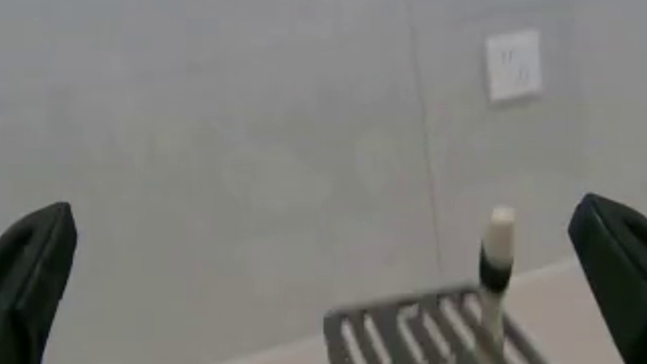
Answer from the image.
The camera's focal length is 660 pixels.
How far does the spot at (271,231) lie from the point of view of this shot?
A. 415 millimeters
B. 1920 millimeters
C. 892 millimeters
D. 4131 millimeters

C

How far does the spot at (484,199) lie from the point of view of this shot?
A. 1819 millimeters
B. 1015 millimeters

B

How far does the spot at (126,49) lie from the point of view of this shot?
A. 797 millimeters
B. 3747 millimeters
C. 1729 millimeters

A

How far does the spot at (269,168) lie from the point of view of this shot?
A. 315 millimeters
B. 528 millimeters
C. 188 millimeters
D. 883 millimeters

D

How far does the spot at (466,193) lie from the point of view of this shot?
A. 1007 millimeters
B. 552 millimeters

A

